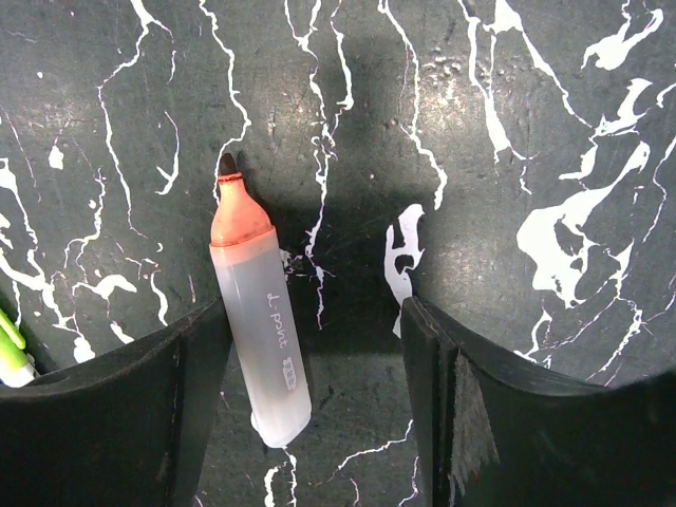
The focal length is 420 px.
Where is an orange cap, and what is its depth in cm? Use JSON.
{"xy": [240, 219], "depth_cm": 13.0}
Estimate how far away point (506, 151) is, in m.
0.13
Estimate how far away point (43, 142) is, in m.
0.14
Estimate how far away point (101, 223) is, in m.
0.15
